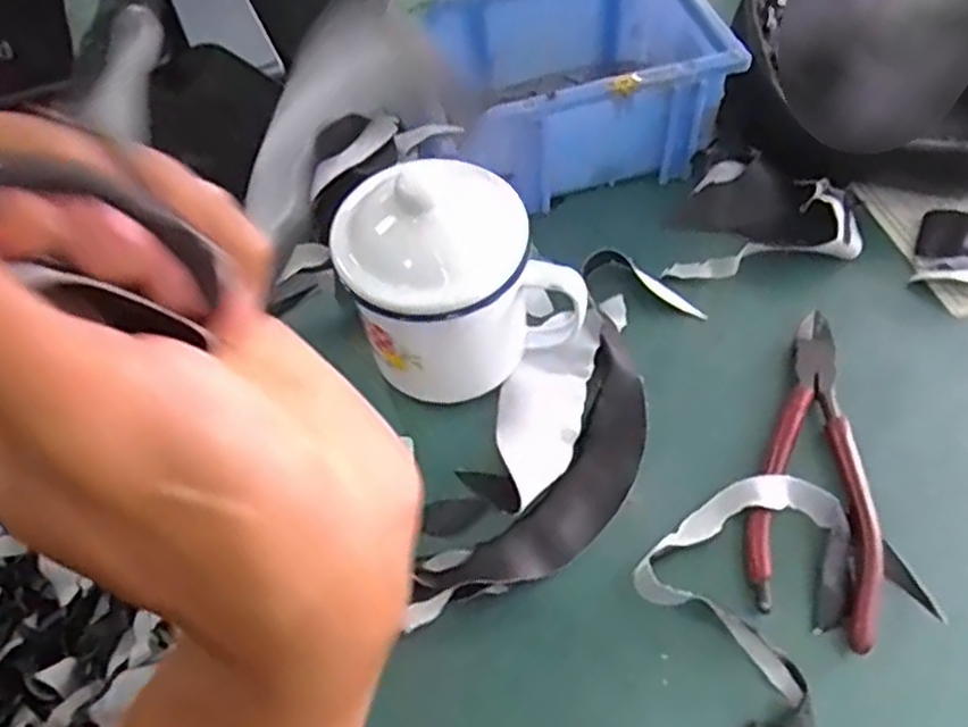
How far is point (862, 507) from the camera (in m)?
0.344
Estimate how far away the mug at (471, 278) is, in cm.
35.4
